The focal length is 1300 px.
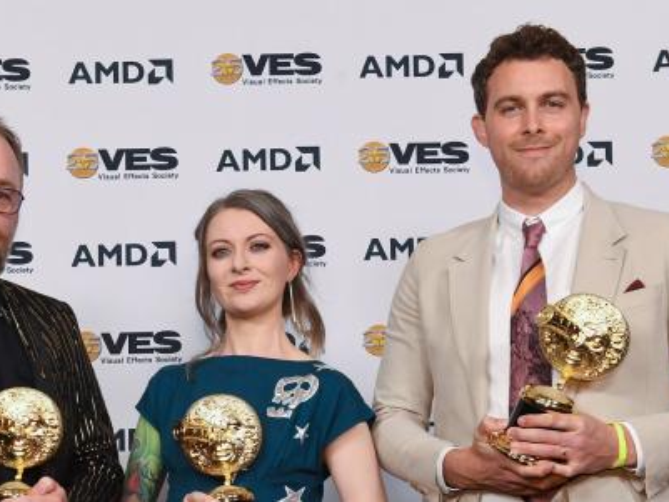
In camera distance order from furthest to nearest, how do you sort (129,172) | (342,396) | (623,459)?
(129,172), (342,396), (623,459)

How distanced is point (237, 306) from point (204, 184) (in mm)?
911

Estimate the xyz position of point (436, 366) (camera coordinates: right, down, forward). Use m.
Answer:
(0.19, 0.22, 2.47)

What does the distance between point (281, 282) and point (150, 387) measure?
0.35m

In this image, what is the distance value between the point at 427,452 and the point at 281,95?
1.45 metres

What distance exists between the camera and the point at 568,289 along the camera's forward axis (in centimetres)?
235

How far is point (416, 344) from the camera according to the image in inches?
101

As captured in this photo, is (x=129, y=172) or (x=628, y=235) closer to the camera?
(x=628, y=235)

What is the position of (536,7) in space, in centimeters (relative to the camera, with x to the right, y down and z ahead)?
(55, -66, 355)

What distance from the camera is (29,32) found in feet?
11.6

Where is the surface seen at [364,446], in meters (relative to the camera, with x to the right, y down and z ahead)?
(0.06, 0.39, 2.60)

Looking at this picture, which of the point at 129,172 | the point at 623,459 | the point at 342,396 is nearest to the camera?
the point at 623,459

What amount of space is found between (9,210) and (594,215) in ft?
3.74

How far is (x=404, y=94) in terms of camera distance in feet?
11.6

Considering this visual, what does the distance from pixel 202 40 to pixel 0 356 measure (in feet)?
4.30

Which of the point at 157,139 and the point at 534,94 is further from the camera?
the point at 157,139

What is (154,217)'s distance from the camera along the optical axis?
3.49 metres

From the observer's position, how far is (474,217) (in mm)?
3520

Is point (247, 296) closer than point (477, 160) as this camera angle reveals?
Yes

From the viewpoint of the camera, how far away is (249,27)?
356 cm

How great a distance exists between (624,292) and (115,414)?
1642 millimetres

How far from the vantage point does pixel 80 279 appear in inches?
137

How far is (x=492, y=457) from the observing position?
2197 millimetres
